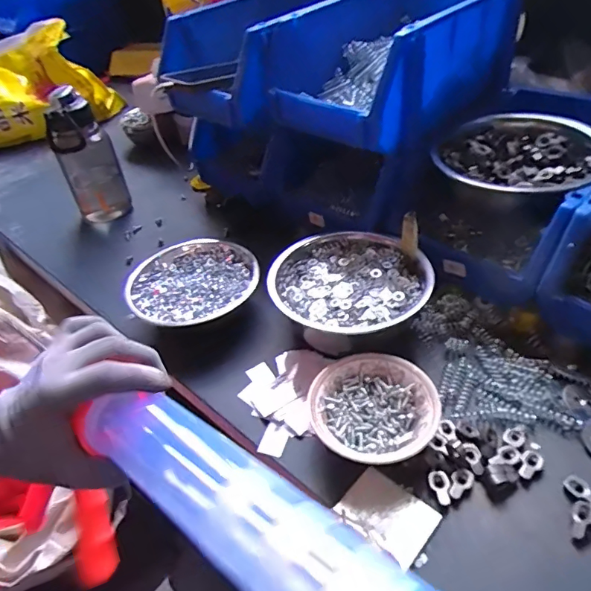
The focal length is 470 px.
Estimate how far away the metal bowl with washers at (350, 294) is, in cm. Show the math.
Endpoints: (265, 282), (435, 282)
Physical size ≈ 20.7 cm
Size in the image = 435 - 265 = 170 px
Depth = focal length × physical size / size in the image = 470 × 20.7 / 170 = 57.2 cm
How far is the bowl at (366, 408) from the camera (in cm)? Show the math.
Endpoints: (308, 408), (441, 408)
Physical size ≈ 13.1 cm
Size in the image = 441 - 308 = 133 px
Depth = focal length × physical size / size in the image = 470 × 13.1 / 133 = 46.3 cm
